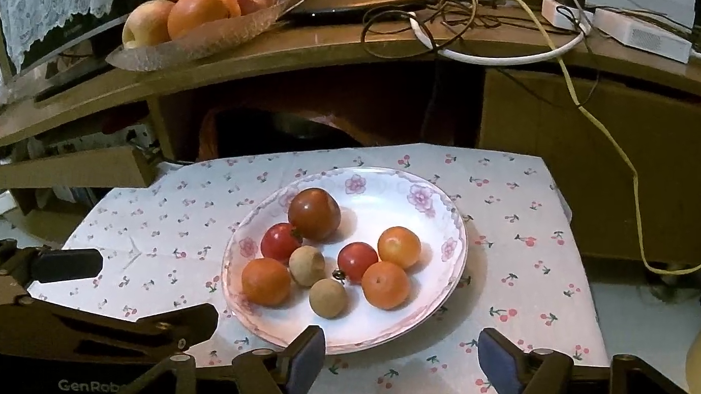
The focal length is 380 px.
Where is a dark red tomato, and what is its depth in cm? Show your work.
Location: (314, 213)
Endpoints: (298, 194), (332, 234)
Apparent size = sqrt((332 - 298)^2 + (234 - 194)^2) = 52 px
Real size: about 4.1 cm
Depth = focal length * real size / apparent size = 380 * 4.1 / 52 = 30.0 cm
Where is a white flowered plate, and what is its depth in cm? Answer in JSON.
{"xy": [431, 216], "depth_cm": 29.6}
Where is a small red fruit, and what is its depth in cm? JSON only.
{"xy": [358, 263], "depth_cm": 25.6}
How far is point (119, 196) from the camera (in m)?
0.398
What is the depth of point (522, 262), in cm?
28.2
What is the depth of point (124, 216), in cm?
36.6
